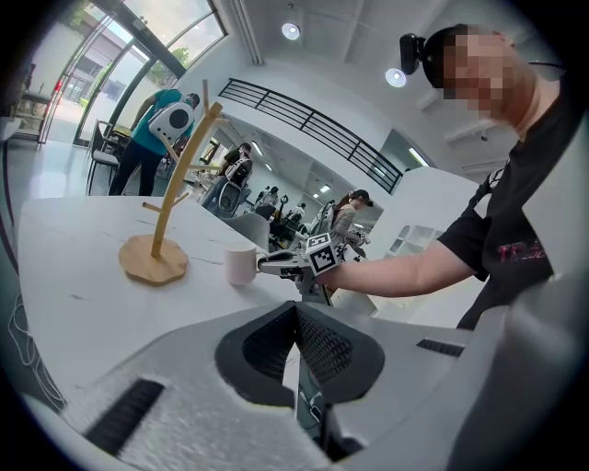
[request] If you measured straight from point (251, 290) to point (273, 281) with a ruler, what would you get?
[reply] 11 cm
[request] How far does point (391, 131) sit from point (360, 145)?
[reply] 118 cm
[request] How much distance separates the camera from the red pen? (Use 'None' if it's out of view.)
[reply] None
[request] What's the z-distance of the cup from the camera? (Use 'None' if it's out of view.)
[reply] 32 cm
